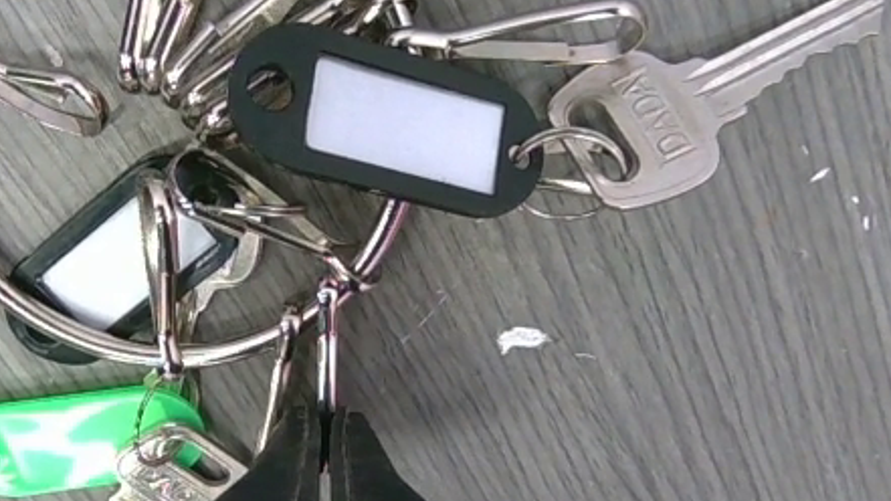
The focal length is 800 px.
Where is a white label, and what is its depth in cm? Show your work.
Pixel: (372, 118)
Edges: (313, 101), (498, 150)
Apparent size = sqrt((498 - 313)^2 + (150 - 101)^2) = 191 px
True size ≈ 2.7 cm
Distance from the camera = focal length * true size / apparent size = 800 * 2.7 / 191 = 11.3 cm
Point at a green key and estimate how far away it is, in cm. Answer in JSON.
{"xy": [31, 447], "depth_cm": 15.0}
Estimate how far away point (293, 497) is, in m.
0.10
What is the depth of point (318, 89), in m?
0.11
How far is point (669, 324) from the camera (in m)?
0.15
